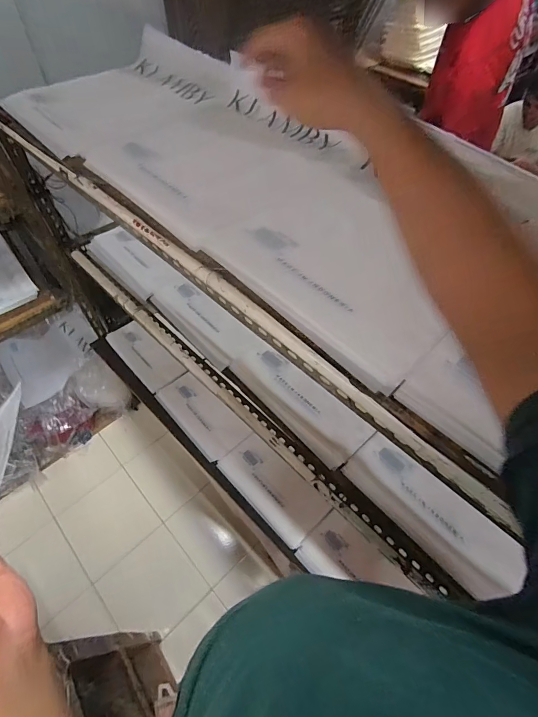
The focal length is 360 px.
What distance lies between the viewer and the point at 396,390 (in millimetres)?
373

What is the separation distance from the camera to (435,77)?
4.394 feet

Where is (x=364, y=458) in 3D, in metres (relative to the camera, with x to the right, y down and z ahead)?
(0.170, 0.181, 0.656)

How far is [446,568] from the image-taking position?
1.861 feet

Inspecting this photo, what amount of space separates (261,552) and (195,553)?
0.813 feet

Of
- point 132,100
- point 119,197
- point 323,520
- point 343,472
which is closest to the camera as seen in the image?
point 119,197

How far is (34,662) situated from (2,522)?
1286 mm

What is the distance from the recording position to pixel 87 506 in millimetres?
1359

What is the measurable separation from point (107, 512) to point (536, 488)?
1.464 metres

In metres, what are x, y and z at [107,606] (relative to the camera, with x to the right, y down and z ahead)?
(-0.538, 0.828, 1.179)

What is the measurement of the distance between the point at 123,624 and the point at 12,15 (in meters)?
1.903

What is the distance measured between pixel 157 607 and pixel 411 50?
266.5 centimetres

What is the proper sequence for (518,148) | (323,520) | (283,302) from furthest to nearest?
(518,148) > (323,520) > (283,302)

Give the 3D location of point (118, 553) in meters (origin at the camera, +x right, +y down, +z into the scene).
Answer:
(-0.543, 0.702, 1.276)

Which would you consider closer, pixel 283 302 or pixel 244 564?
pixel 283 302

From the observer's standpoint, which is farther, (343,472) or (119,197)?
(343,472)

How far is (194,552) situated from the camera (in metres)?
1.312

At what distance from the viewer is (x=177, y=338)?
83.6cm

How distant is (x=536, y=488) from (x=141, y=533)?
1.391m

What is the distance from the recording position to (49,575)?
1.195 meters

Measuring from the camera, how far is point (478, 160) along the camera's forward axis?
525 mm

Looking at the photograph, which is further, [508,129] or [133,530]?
[508,129]

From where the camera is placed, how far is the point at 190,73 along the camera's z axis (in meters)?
0.775
